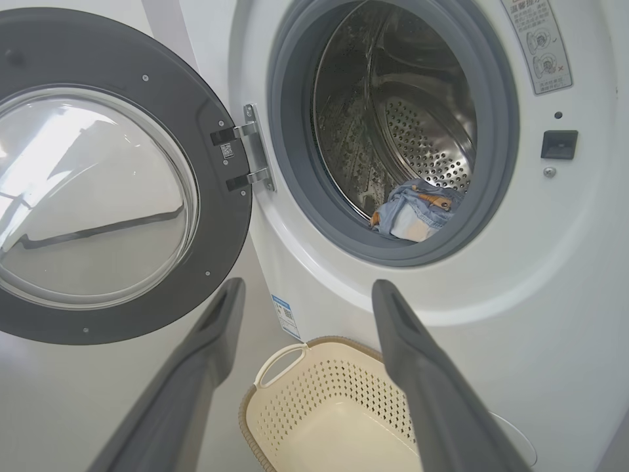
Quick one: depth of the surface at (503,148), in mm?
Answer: 266
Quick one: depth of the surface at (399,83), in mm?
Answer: 587
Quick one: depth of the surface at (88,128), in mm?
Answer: 354
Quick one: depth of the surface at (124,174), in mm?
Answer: 387
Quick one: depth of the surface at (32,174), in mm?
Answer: 341
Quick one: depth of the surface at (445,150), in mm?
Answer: 572
